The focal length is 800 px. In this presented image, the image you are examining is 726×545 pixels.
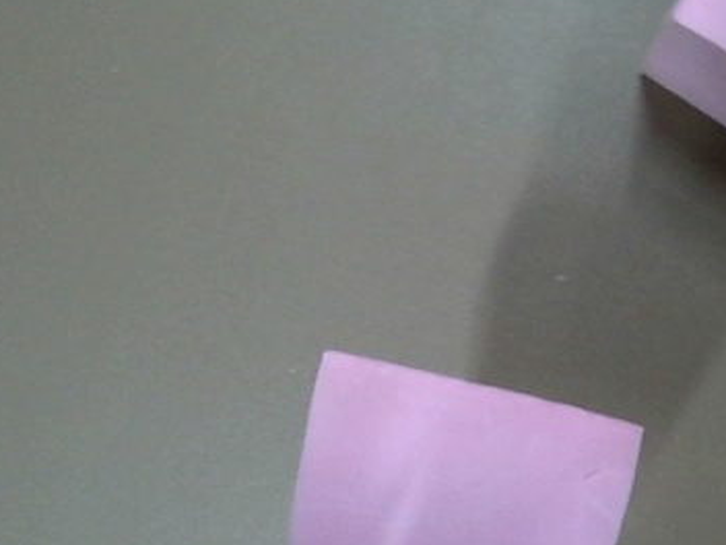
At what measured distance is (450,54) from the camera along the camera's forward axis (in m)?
0.256

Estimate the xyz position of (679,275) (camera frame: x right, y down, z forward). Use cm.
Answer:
(9.9, 0.1, 23.9)

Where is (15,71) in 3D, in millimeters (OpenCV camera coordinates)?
(-113, -65, 290)

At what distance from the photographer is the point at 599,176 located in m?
0.245

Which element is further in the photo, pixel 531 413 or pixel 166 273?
pixel 166 273

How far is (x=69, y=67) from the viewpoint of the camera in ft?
0.937

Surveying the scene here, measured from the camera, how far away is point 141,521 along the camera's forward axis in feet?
0.933

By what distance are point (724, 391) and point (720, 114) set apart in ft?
0.279

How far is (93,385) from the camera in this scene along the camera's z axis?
0.941 feet

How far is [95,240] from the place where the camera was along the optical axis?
11.23 inches

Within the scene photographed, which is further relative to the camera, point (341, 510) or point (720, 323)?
point (720, 323)

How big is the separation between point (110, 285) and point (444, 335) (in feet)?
0.375

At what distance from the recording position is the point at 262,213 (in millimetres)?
271

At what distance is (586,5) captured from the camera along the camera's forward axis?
24.5 centimetres

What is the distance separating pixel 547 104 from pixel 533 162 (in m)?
0.018

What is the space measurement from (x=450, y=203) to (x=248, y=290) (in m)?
0.073

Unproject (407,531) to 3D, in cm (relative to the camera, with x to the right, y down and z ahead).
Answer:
(0.8, 4.5, 13.7)

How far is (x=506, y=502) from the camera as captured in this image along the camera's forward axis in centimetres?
13.5

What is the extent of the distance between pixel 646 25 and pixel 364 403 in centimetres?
16.4

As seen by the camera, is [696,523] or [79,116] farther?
[79,116]

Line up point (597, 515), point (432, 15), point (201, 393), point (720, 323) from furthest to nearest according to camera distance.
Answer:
point (201, 393) → point (432, 15) → point (720, 323) → point (597, 515)

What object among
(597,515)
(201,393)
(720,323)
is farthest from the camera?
(201,393)

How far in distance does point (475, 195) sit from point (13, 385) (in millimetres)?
173
